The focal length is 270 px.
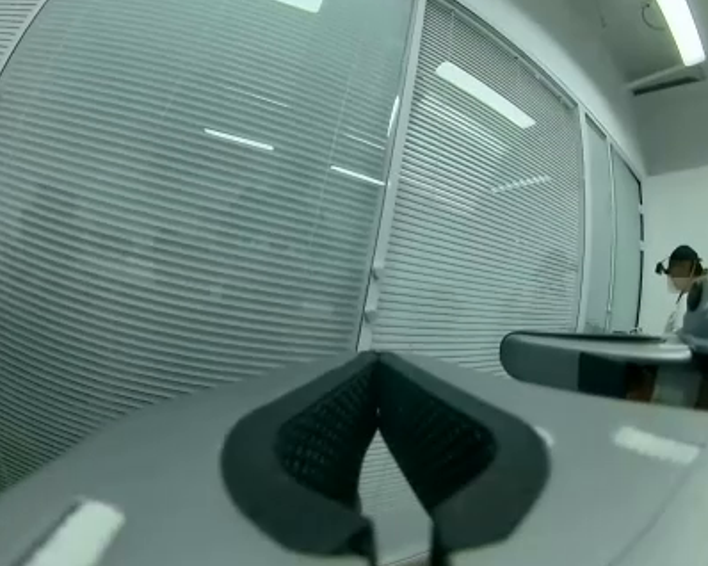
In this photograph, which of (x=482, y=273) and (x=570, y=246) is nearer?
(x=482, y=273)

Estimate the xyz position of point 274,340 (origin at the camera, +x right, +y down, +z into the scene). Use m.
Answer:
(-0.187, 0.140, 0.643)

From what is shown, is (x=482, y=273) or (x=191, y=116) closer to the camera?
(x=191, y=116)

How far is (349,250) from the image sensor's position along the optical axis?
68.4 centimetres

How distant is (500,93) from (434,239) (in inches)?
30.00

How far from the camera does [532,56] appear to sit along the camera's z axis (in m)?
0.887

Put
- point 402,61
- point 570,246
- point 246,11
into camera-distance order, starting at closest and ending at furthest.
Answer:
point 246,11 → point 402,61 → point 570,246

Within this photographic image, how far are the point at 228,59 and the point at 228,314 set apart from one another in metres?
0.643

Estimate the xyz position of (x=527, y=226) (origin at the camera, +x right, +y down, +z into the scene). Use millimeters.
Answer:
(692, -202, 926)

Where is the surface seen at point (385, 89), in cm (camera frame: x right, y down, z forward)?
(8.6, -58.1, 67.3)

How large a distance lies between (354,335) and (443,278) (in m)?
0.318

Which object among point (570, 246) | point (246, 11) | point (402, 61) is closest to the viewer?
point (246, 11)

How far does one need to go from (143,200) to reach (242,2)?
0.632 meters

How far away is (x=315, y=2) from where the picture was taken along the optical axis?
0.562m

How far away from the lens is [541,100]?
951 millimetres

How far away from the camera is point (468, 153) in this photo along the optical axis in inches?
31.51

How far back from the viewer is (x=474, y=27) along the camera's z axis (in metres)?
0.778

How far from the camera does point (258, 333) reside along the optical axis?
627mm

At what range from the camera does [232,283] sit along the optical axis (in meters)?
0.597

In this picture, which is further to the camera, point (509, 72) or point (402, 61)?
point (509, 72)

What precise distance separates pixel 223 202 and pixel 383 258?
1.366 ft

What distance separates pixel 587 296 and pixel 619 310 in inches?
24.87

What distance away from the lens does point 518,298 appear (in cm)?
92.7
